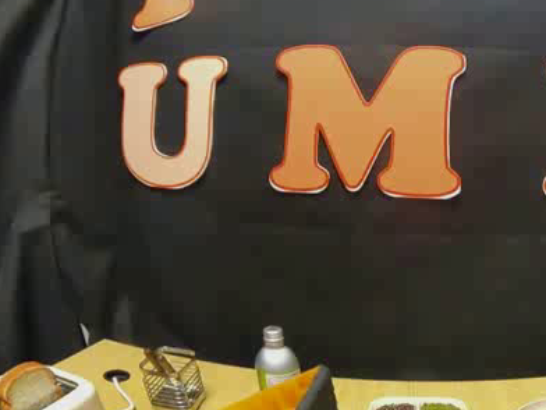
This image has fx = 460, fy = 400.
Q: Which is further into the scene, pixel (119, 4) or pixel (521, 175)?
A: pixel (119, 4)
Q: Pixel (64, 214) or pixel (255, 169): which one is farther away from the camera?
A: pixel (64, 214)
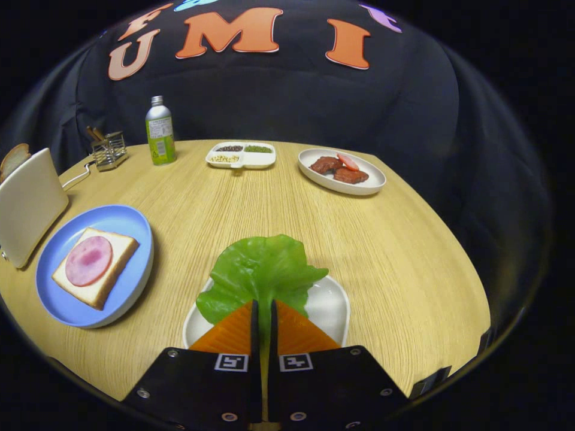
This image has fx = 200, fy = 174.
Q: Which is further into the scene, pixel (359, 172) or pixel (365, 89)?
A: pixel (365, 89)
Q: Pixel (370, 183) or pixel (260, 209): which one is farther away from the camera?
A: pixel (370, 183)
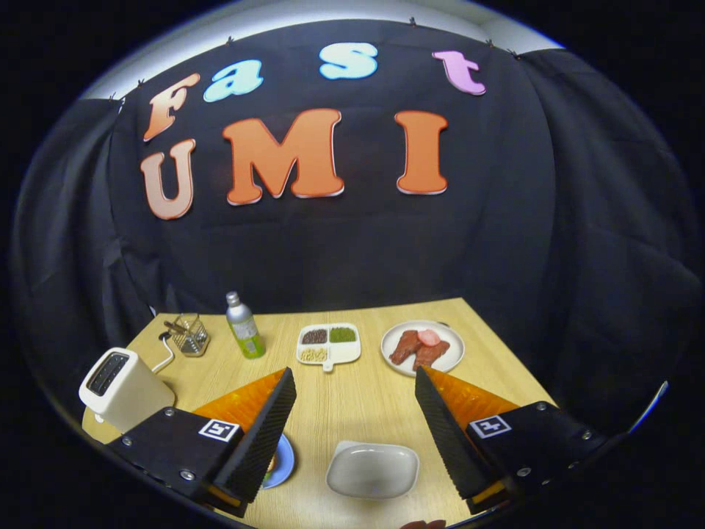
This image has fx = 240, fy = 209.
Q: Which is further into the scene, pixel (194, 196) or pixel (151, 272)?
A: pixel (151, 272)
Q: Pixel (488, 183) or pixel (346, 444): which one is farther away from the camera?
A: pixel (488, 183)
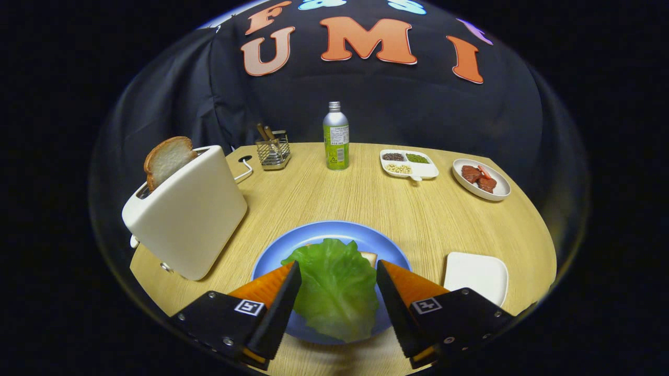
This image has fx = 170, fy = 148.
Q: Which is further into the scene, pixel (382, 314) or pixel (429, 116)?
A: pixel (429, 116)
Q: Pixel (338, 270) or pixel (314, 225): which one is farther away from the camera?
A: pixel (314, 225)
